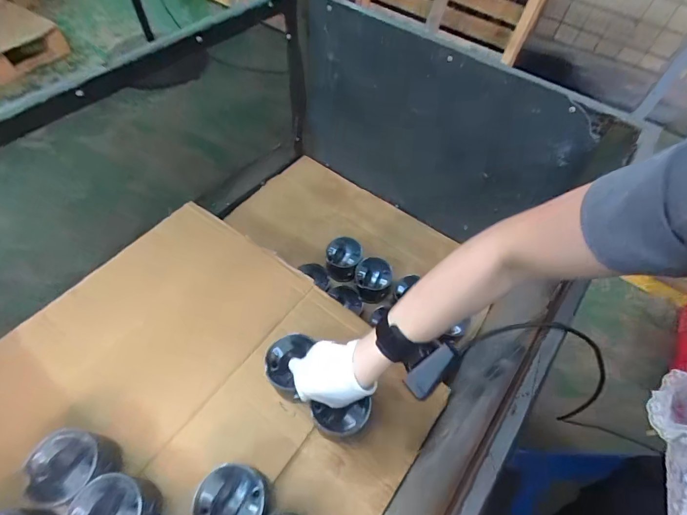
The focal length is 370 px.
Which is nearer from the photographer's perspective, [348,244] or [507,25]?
[348,244]

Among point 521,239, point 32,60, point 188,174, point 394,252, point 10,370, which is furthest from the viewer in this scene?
point 32,60

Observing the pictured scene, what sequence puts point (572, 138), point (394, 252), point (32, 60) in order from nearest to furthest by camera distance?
point (572, 138)
point (394, 252)
point (32, 60)

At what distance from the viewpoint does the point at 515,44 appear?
189.2cm

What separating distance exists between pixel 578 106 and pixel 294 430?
28.83 inches

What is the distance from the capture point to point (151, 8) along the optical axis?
58.76 inches

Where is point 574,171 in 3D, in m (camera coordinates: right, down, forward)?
(0.452, -0.168, 0.720)

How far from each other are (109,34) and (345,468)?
7.162 feet

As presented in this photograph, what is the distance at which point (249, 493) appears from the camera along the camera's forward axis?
1.633 feet

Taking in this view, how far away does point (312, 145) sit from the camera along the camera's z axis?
107.8 centimetres

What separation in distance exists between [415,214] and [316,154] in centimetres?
34.8

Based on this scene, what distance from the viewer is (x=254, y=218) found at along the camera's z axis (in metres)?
0.98

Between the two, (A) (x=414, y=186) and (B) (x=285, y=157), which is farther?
(B) (x=285, y=157)

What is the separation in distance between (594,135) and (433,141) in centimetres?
32.5

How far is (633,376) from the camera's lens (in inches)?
42.44

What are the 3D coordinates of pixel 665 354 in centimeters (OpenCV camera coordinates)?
(92.0, 27.8, 105.1)

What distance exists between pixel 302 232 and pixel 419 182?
1.133 feet

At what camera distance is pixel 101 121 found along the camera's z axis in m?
1.37

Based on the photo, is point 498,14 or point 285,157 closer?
point 285,157

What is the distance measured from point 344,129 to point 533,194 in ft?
1.60

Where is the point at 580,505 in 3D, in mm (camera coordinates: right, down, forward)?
(270, 283, 418)

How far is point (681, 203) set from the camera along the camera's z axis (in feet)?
0.72

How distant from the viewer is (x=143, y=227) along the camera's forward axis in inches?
50.23
